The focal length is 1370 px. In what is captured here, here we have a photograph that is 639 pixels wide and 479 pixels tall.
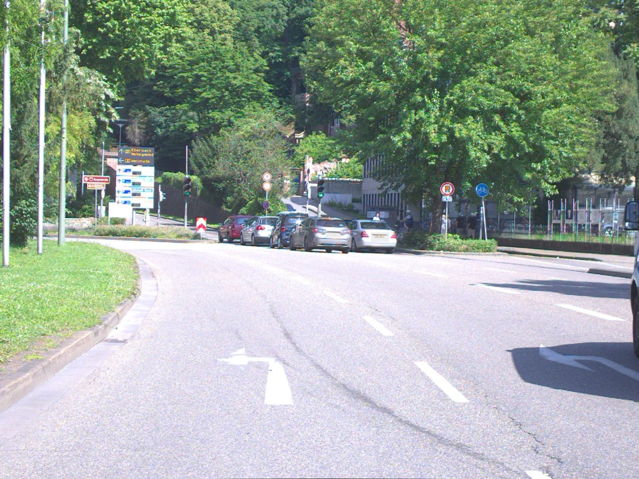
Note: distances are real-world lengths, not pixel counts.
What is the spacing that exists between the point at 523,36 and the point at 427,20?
7.16m

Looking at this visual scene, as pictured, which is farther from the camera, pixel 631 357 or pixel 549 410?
pixel 631 357

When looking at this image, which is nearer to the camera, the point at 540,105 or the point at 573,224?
the point at 540,105

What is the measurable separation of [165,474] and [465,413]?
10.0 ft

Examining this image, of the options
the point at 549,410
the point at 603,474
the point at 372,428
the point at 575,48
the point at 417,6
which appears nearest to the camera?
the point at 603,474

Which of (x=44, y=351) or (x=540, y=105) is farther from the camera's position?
(x=540, y=105)

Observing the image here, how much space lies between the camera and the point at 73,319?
53.4ft

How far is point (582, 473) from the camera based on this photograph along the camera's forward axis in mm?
8050

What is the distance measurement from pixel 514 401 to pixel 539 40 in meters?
49.9

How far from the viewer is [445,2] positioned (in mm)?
56451

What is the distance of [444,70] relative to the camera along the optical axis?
5807 cm

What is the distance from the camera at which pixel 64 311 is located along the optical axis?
1731 cm

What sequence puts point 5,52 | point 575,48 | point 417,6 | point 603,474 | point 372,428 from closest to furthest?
point 603,474 → point 372,428 → point 5,52 → point 417,6 → point 575,48

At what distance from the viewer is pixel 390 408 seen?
10.8 meters

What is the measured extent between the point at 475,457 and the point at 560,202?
66.1 m

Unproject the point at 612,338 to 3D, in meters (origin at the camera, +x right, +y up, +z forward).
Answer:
(3.60, -1.21, 16.81)

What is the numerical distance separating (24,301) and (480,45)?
42192 millimetres

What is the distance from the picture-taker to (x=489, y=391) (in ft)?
38.1

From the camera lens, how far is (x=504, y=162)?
6175cm

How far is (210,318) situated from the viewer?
19.5 m

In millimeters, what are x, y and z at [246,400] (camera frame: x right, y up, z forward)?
(-595, -1295, 11117)

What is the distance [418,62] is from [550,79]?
710 centimetres

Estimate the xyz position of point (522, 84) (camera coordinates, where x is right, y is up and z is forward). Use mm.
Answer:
(8715, 6607, 58587)
